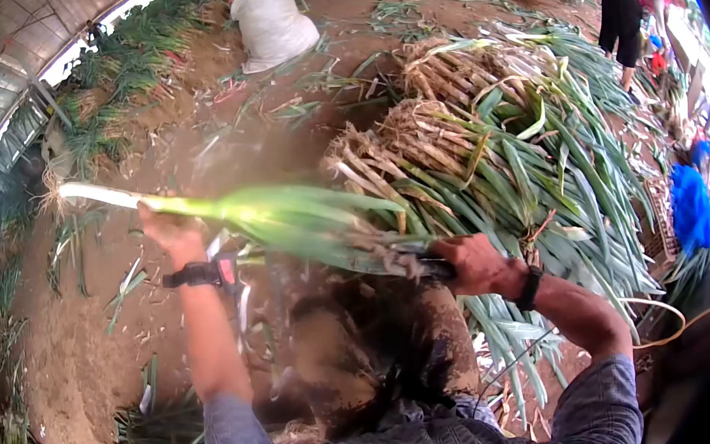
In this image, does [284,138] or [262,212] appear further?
[284,138]

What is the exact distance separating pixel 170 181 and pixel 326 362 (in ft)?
4.896

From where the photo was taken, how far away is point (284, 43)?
1615 millimetres

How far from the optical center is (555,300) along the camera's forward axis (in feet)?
1.050

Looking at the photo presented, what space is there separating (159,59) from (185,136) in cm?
73.5

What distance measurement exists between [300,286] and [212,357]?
0.709 meters

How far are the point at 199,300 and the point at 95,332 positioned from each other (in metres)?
1.440

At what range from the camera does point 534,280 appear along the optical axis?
35.0 centimetres

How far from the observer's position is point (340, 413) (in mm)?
466

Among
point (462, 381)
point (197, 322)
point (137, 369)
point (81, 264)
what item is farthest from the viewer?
point (81, 264)

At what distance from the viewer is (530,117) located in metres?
0.686

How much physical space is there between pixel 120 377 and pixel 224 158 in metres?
1.318

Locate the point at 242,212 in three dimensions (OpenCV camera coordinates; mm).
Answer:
(-191, -14, 458)

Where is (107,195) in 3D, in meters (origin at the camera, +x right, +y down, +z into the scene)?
(-0.425, -0.037, 0.355)

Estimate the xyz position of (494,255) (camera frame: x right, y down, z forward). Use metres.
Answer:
(0.215, 0.055, 0.400)

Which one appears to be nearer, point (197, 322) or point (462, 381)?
point (197, 322)

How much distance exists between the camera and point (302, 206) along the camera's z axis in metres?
0.501

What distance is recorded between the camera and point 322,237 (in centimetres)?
52.0

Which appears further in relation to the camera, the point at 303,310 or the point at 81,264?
the point at 81,264

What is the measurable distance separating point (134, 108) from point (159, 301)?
4.615 feet

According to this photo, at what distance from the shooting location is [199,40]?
4.996 feet

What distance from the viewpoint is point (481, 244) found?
1.342 ft

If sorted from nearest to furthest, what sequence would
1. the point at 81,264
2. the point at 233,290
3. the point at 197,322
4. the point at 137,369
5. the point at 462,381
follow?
the point at 197,322 → the point at 233,290 → the point at 462,381 → the point at 137,369 → the point at 81,264
